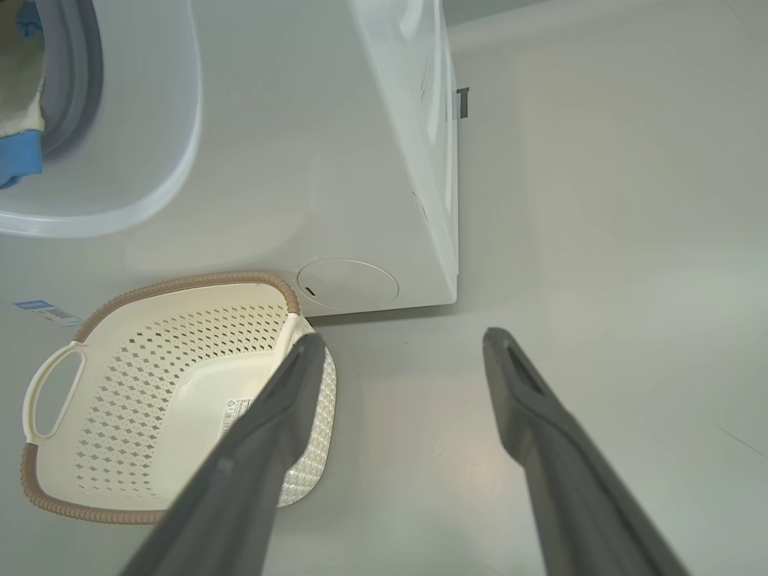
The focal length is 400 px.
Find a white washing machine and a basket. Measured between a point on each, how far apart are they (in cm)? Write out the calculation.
White washing machine: at (248, 140), depth: about 27.0 cm
Basket: at (183, 346), depth: about 52.3 cm
Gap across the image: about 25.9 cm
Depth gap = 52.3 - 27.0 = 25.3 cm
Straight-line distance = sqrt(gap across the image^2 + depth gap^2) = sqrt(25.9^2 + 25.3^2) = 36.2 cm
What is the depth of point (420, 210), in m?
0.32
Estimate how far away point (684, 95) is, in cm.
54.8
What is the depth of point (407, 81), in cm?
29.0
